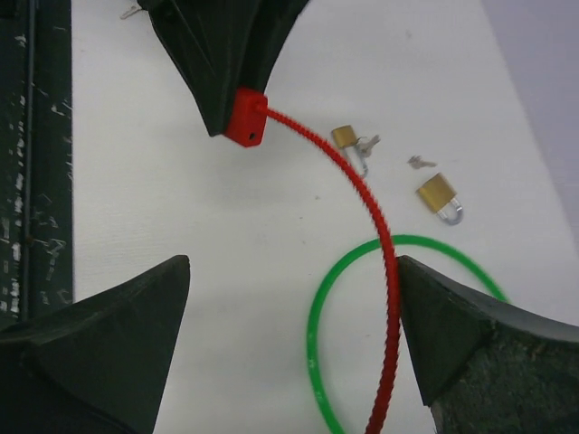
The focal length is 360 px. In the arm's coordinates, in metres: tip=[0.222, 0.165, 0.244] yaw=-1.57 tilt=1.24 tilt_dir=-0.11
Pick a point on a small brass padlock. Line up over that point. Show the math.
Small brass padlock: pixel (437, 193)
Where the gripper would land: (221, 314)
Gap right in the image: about 0.277 m
Gap up in the image: about 0.166 m
Image right, in the arm's axes = (cos(yaw), sin(yaw)) = (cos(-1.57), sin(-1.57)) = (0.001, -1.000)
Image up, in the arm's axes = (-sin(yaw), cos(yaw)) = (1.000, 0.001)
Move = gap right * image right + gap up * image up = 0.277 * (0.001, -1.000) + 0.166 * (1.000, 0.001) = (0.166, -0.277) m
Goal = tip + move = (0.222, 0.165) + (0.166, -0.277) = (0.388, -0.112) m
Length of the move = sqrt(0.166^2 + (-0.277)^2) = 0.323 m
Lined up before the move (within 0.02 m)? 0.323 >= 0.02, so no
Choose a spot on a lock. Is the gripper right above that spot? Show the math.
Lock: pixel (345, 137)
Where the gripper would land: (221, 314)
Gap right in the image: about 0.143 m
Gap up in the image: about 0.228 m
Image right, in the arm's axes = (cos(yaw), sin(yaw)) = (cos(-1.57), sin(-1.57)) = (0.001, -1.000)
Image up, in the arm's axes = (-sin(yaw), cos(yaw)) = (1.000, 0.001)
Move = gap right * image right + gap up * image up = 0.143 * (0.001, -1.000) + 0.228 * (1.000, 0.001) = (0.228, -0.143) m
Goal = tip + move = (0.222, 0.165) + (0.228, -0.143) = (0.450, 0.022) m
Length of the move = sqrt(0.228^2 + (-0.143)^2) = 0.269 m
Lined up (within 0.02 m)? 0.269 >= 0.02, so no
